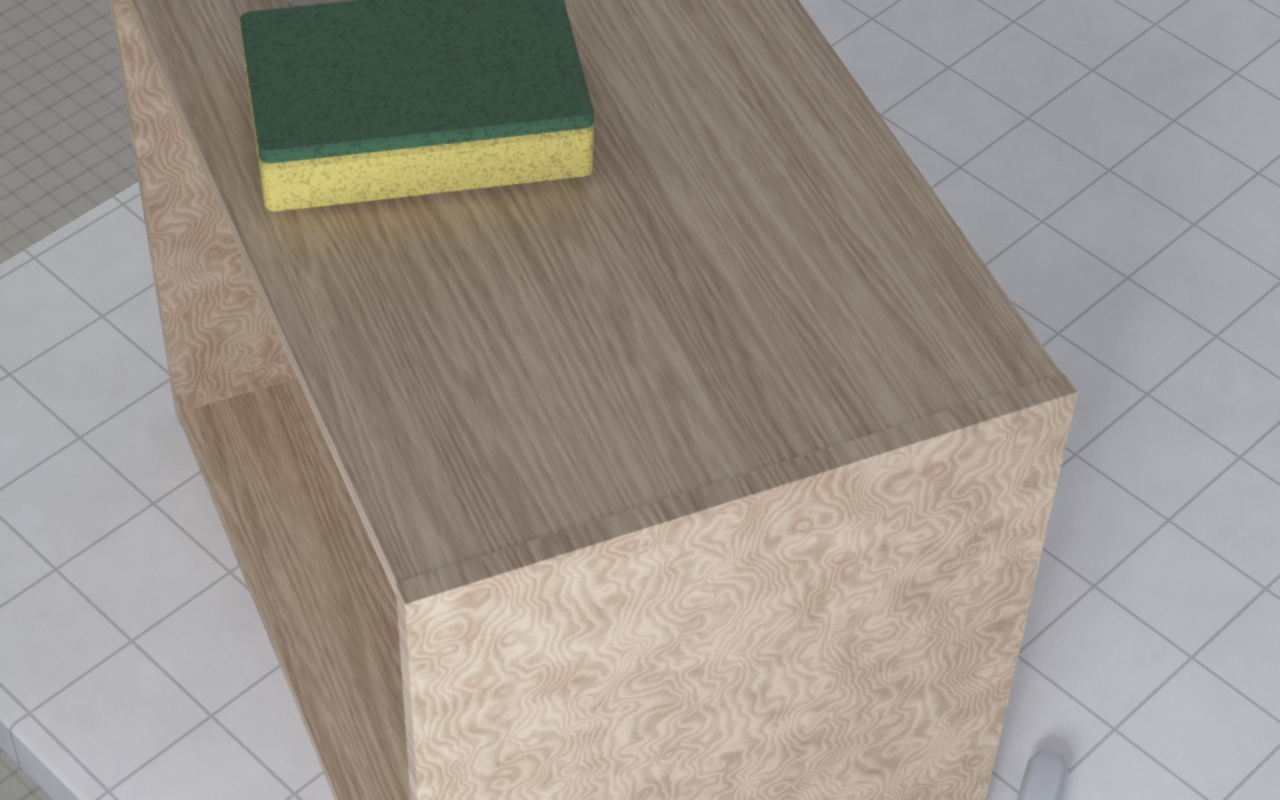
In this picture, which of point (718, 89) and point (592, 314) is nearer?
point (592, 314)

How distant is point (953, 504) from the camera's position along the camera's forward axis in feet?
2.865

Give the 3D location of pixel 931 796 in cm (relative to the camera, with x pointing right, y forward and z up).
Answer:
(11.1, 101.4, -15.1)

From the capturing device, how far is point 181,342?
1160 mm

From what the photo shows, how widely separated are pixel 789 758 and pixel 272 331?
1.155 feet

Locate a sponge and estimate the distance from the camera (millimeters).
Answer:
[413,98], 897 millimeters

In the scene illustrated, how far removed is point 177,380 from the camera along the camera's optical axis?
1.176m

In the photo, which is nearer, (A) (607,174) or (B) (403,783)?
(A) (607,174)

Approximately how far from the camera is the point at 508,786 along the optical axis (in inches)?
34.94

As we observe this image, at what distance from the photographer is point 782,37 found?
967 mm

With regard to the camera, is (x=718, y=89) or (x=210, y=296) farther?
(x=210, y=296)

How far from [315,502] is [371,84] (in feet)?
0.994

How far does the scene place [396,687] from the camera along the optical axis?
1.095 meters

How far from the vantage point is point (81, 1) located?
8.276 feet

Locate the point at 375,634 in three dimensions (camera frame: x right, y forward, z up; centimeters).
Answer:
(-11.1, 111.2, -9.8)

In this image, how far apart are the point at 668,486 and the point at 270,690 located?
33.5 cm

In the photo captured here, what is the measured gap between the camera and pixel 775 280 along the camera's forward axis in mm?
885

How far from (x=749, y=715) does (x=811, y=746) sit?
0.043 metres
